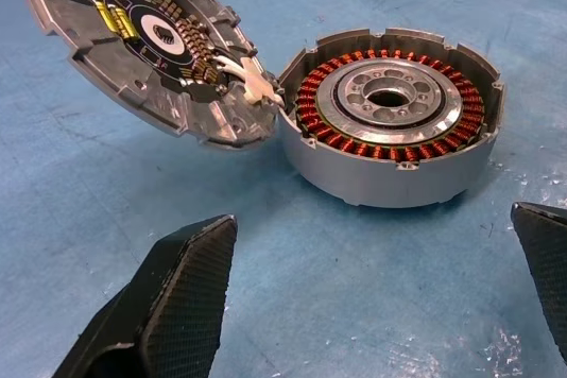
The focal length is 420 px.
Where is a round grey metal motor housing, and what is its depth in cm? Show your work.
Position in the image: (361, 179)
Opposite edges: (278, 118), (500, 118)
Size in pixels = 500 - 278 = 222 px
Actual size ≈ 8.4 cm
Distance from the camera = focal length * actual size / size in pixels = 420 * 8.4 / 222 = 15.9 cm
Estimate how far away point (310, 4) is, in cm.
29.8
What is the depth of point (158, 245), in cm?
8.1
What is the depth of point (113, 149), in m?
0.19
